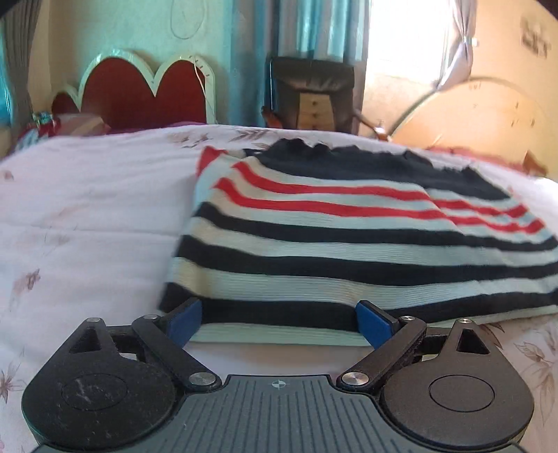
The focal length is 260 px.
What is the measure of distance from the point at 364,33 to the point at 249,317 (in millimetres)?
1619

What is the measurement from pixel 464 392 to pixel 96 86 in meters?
2.192

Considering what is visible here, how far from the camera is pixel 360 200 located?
0.250 m

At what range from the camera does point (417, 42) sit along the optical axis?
3.731 feet

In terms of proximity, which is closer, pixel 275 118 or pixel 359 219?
pixel 359 219

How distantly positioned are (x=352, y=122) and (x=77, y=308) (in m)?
1.480

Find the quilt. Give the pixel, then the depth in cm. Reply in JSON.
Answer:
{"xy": [88, 226], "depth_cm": 23.7}

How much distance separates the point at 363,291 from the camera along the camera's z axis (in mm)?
172

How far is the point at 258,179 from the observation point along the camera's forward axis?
0.870ft

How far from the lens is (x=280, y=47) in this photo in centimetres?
117.5

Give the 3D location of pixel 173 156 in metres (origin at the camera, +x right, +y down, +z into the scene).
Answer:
(-0.154, -0.127, 0.356)

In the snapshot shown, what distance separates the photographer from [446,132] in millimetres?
1438

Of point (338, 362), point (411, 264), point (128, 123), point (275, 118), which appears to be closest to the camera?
point (338, 362)

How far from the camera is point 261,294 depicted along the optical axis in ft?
0.544

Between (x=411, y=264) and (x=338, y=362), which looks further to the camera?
(x=411, y=264)

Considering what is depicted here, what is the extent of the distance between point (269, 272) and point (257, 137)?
0.928 feet

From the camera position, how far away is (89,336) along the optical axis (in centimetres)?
7.5

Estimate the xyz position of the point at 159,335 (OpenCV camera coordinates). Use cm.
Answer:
(-4.2, 3.3, 8.3)
